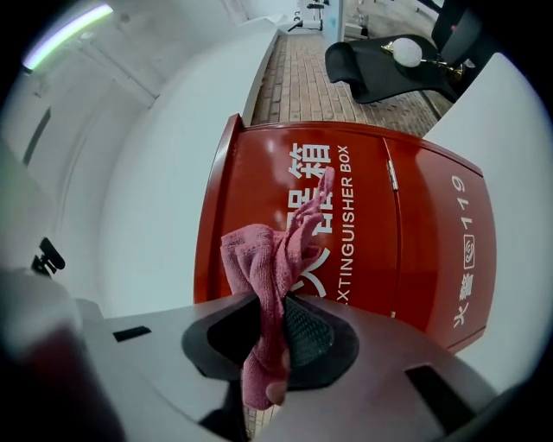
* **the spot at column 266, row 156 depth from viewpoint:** 13.5 centimeters.
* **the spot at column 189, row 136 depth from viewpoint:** 51.0 centimeters.
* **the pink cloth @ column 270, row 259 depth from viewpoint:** 9.8 centimeters.
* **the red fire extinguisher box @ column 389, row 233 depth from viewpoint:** 10.2 centimeters.
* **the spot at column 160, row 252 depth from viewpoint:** 45.7 centimeters.
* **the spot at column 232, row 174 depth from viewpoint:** 13.7 centimeters.
